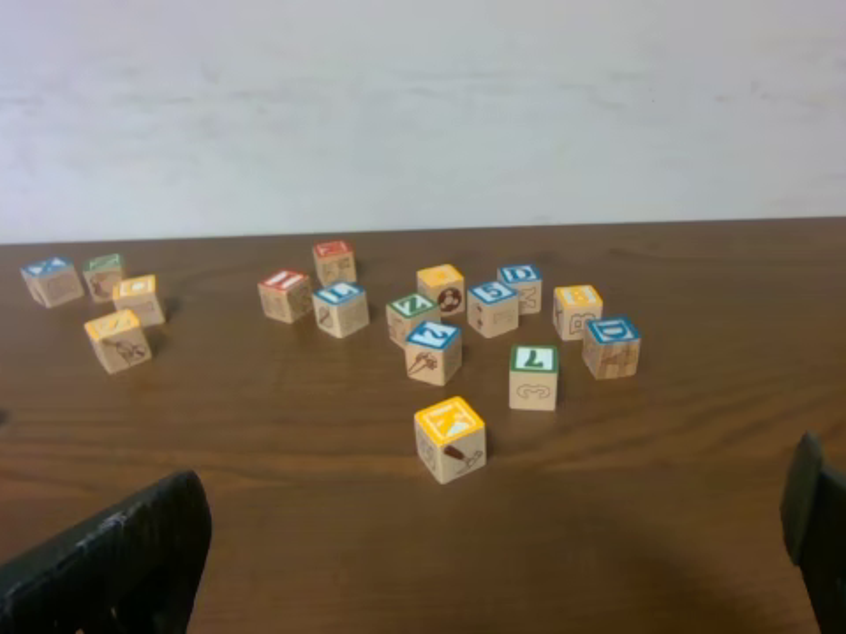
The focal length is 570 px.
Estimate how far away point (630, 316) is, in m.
0.463
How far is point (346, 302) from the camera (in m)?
0.432
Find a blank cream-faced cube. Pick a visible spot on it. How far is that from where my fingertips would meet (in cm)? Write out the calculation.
Where the fingertips would meet: at (490, 524), depth: about 9.5 cm
Blank cream-faced cube: at (51, 280), depth: about 48.5 cm
Ahead = object depth - fingertip depth = 48.5 - 9.5 = 39.0 cm
Right of the fingertips: about -37.6 cm
Down from the fingertips: about -6.4 cm
Total distance = sqrt(ahead^2 + right^2 + down^2) = sqrt(39.0^2 + (-37.6)^2 + (-6.4)^2) = 54.6 cm
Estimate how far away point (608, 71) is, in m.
0.551
